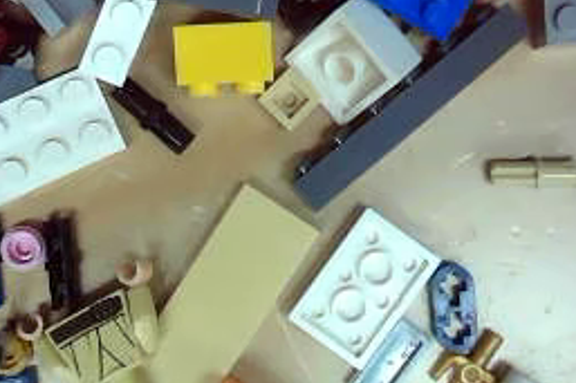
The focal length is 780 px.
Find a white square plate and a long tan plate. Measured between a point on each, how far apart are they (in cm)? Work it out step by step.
White square plate: at (366, 283), depth ~ 22.6 cm
Long tan plate: at (225, 301), depth ~ 22.9 cm
Difference in the image plane ~ 4.1 cm
Depth difference = 22.9 - 22.6 = 0.3 cm
Straight-line distance = sqrt(difference in the image plane**2 + depth difference**2) = sqrt(4.1**2 + 0.3**2) = 4.1 cm
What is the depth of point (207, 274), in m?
0.228
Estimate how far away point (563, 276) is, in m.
0.238
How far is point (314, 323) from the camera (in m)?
0.230
